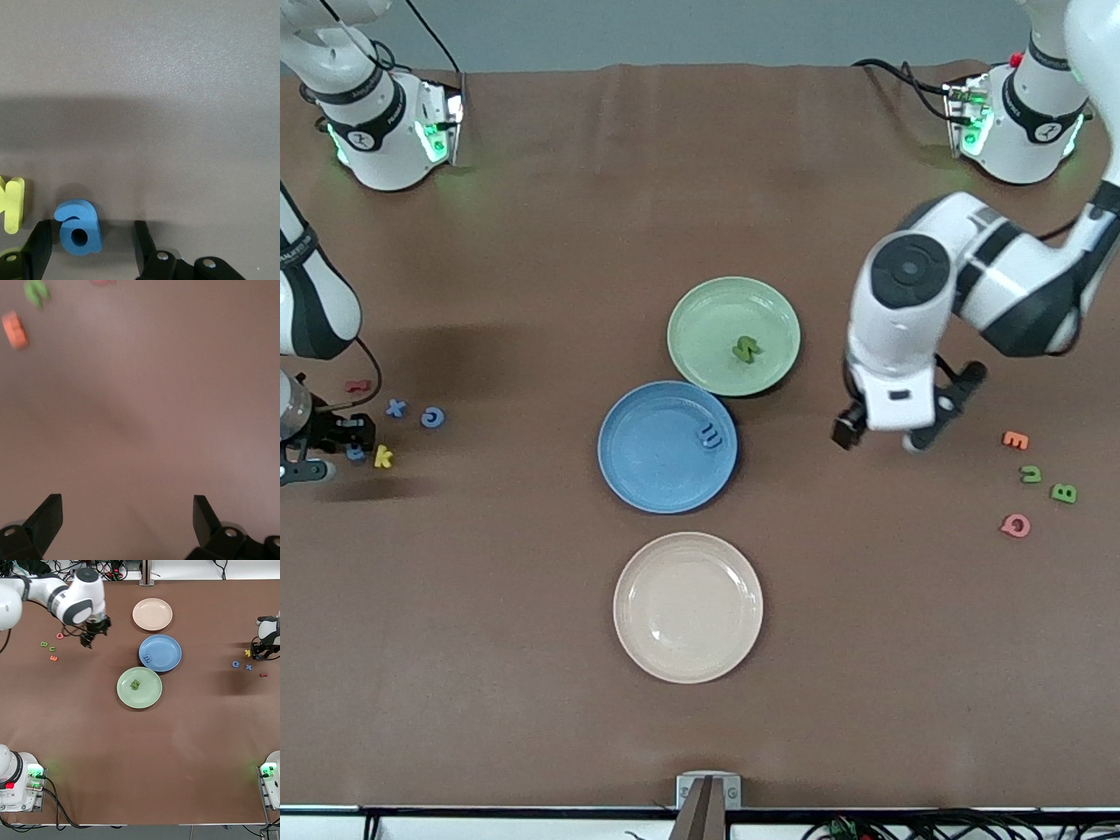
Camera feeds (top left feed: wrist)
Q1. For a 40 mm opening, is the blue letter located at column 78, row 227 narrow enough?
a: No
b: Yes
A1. b

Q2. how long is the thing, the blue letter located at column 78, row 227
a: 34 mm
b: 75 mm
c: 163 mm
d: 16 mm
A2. a

